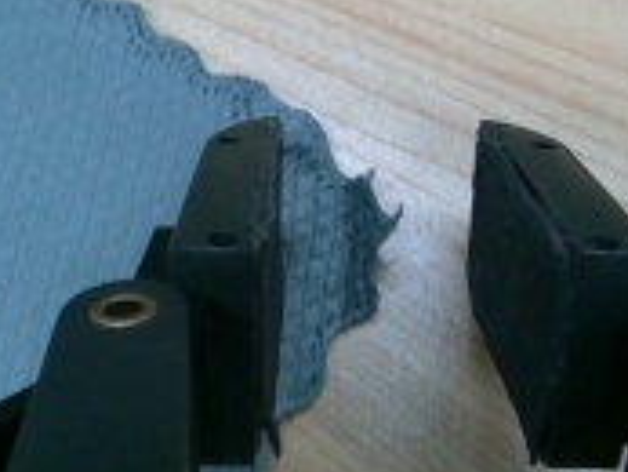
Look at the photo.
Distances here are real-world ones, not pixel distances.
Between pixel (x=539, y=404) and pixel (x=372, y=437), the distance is 3 cm.
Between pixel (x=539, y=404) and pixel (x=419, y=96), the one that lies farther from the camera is pixel (x=419, y=96).
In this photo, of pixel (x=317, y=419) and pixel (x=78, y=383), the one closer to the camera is pixel (x=78, y=383).
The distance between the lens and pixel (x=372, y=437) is 10 cm.
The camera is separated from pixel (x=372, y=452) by 10 cm.
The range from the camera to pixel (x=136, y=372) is 6 cm.
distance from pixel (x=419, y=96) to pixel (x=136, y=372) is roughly 8 cm
